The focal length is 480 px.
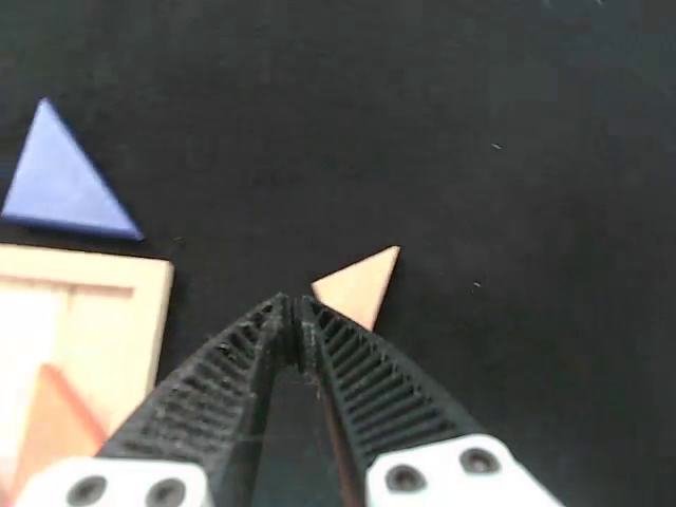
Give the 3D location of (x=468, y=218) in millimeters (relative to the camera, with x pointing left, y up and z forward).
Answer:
(-54, 11, 189)

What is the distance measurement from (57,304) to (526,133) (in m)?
0.192

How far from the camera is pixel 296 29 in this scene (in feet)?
0.679

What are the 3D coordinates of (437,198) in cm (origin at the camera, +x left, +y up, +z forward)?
(-4.2, 1.9, 19.0)

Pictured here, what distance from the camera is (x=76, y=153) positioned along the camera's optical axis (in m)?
0.175

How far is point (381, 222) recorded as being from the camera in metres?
0.185

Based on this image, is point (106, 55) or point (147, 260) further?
point (106, 55)

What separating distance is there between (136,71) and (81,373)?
11.8 cm

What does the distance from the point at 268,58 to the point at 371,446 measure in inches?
6.55

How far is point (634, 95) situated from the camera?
0.698ft

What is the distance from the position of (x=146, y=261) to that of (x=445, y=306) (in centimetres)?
10.8

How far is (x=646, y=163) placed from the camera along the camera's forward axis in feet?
0.667

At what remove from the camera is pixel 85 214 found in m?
0.169

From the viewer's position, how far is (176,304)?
0.169 metres

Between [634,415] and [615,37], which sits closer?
[634,415]

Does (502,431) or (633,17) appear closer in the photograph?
(502,431)

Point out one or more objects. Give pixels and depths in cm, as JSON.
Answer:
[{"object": "tan triangle", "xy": [359, 286], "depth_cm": 16.9}]

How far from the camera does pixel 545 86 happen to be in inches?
8.26
